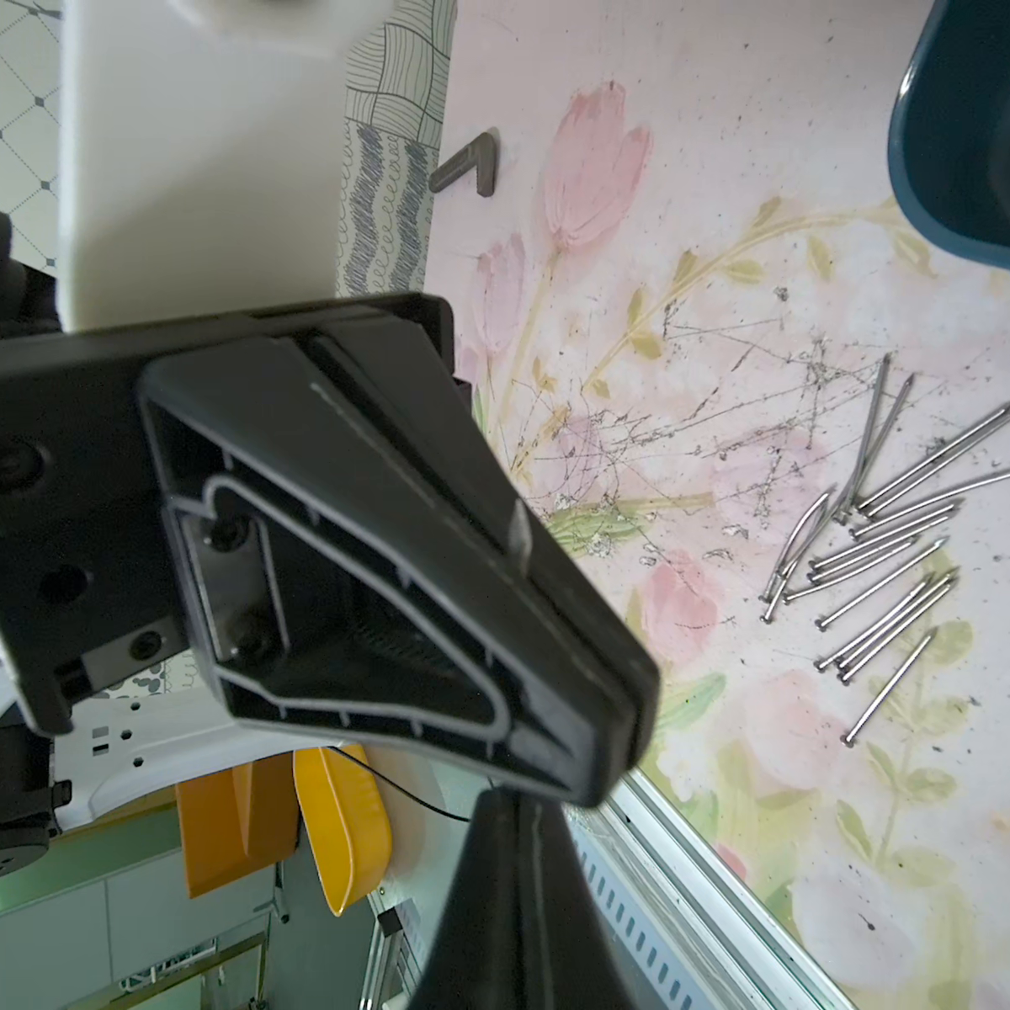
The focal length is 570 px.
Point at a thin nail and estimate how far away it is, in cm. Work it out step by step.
Position in the image: (924, 643)
Edges: (845, 743), (936, 633)
Apparent size = √((936 - 845)² + (743 - 633)²) = 143 px
True size ≈ 7.1 cm
Distance from the camera = focal length · true size / apparent size = 570 · 7.1 / 143 = 28.3 cm
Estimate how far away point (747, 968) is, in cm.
35.6
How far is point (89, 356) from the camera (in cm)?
8.3
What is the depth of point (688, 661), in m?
0.38
